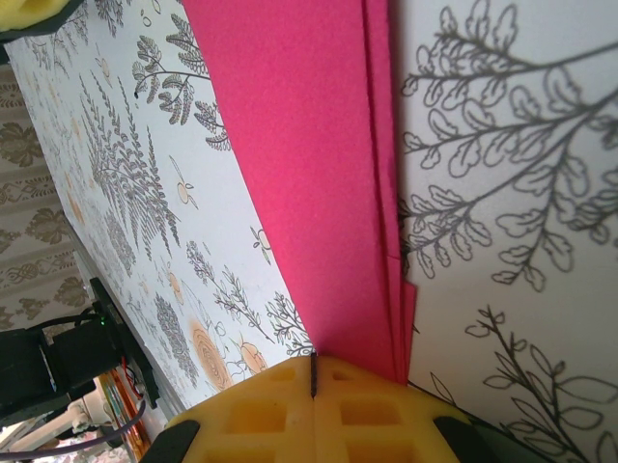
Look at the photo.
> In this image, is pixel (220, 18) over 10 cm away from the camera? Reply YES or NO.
NO
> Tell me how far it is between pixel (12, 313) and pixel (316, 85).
81.4 cm
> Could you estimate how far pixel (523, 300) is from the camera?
4.9 cm
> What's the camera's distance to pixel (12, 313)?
65.6 cm
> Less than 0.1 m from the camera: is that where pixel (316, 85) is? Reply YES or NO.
YES
